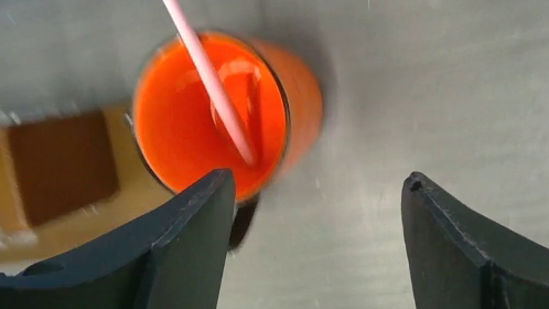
From the end effector fingertips to the orange cup it is 14 centimetres.
